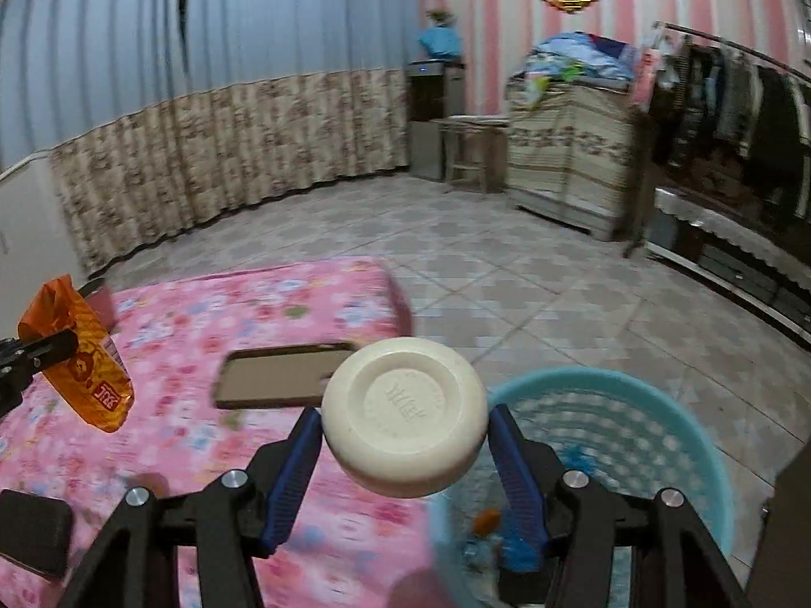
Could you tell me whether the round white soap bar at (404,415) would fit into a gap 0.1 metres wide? Yes.
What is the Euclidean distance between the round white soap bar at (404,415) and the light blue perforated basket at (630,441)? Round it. About 0.29 metres.
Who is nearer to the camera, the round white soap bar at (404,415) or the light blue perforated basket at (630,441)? The round white soap bar.
